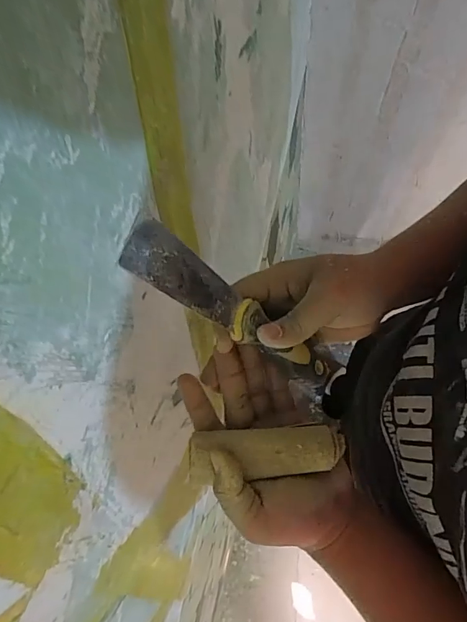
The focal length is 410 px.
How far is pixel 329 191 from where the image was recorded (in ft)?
4.253

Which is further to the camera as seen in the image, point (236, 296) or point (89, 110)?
point (236, 296)

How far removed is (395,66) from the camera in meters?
0.831

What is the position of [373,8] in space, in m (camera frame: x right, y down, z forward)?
(0.260, -0.548, 0.765)

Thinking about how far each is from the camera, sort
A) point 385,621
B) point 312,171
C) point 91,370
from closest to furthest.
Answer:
point 91,370, point 385,621, point 312,171

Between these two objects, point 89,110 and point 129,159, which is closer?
point 89,110

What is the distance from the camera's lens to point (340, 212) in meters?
1.396

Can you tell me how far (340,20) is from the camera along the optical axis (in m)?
0.790

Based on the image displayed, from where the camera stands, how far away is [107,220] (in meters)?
0.208

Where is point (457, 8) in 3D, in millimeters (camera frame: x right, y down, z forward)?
(411, -547, 745)

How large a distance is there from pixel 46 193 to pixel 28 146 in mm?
17

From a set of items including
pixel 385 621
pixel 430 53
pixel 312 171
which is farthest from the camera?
pixel 312 171

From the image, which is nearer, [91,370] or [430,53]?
[91,370]

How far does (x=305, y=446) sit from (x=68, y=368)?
168 mm

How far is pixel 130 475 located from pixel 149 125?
233 mm

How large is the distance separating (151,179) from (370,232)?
1.363 meters

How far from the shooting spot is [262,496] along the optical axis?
0.267m

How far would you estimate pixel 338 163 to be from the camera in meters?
1.149

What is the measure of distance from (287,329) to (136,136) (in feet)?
0.473

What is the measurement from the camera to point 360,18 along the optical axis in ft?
2.576

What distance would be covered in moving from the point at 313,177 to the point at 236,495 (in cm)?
113.3

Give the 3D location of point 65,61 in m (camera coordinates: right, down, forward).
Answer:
(-0.058, -0.087, 0.159)

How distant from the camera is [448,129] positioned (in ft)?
3.104
